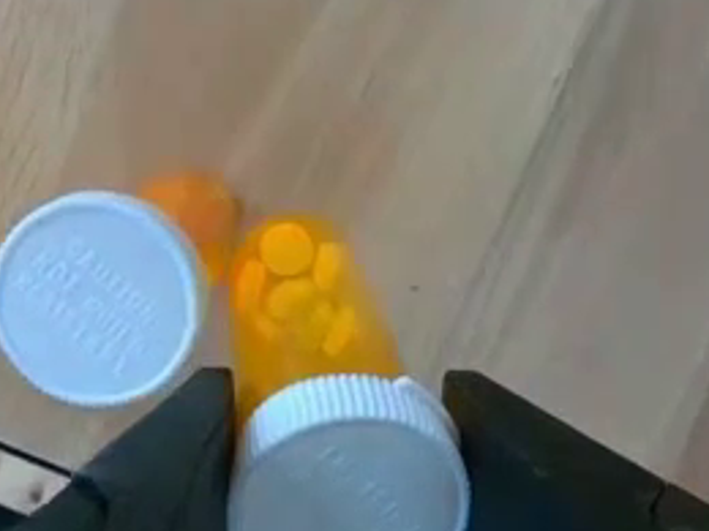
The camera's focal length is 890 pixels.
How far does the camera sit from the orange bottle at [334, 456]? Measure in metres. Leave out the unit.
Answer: 0.088
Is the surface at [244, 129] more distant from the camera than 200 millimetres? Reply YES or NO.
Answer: NO
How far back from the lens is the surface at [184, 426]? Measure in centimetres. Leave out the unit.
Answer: 8.5
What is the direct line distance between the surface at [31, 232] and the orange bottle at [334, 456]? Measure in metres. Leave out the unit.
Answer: 0.047
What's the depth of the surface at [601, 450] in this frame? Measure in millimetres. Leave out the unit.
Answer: 86
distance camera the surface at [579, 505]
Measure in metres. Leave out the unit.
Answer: 0.073
